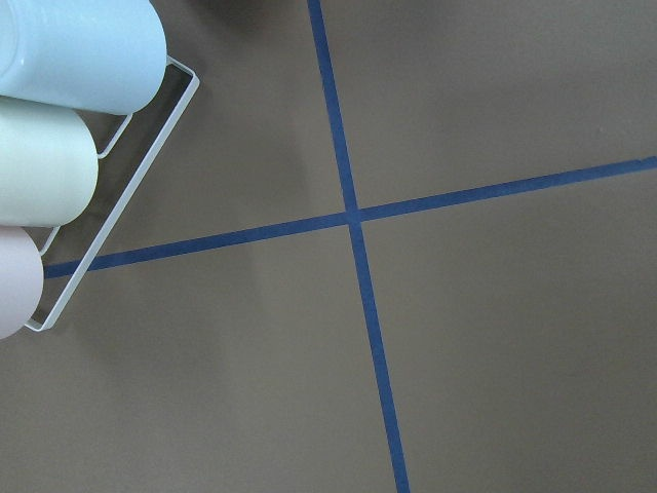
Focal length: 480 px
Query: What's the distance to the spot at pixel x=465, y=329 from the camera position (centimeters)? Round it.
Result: 38 cm
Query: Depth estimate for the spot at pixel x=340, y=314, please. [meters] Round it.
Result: 0.38 m
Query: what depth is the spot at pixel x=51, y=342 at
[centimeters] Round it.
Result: 37 cm
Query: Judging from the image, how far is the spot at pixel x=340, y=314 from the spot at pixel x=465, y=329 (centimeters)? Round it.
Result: 10 cm
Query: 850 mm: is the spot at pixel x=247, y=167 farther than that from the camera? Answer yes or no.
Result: no
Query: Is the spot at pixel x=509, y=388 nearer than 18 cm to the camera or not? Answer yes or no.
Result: no
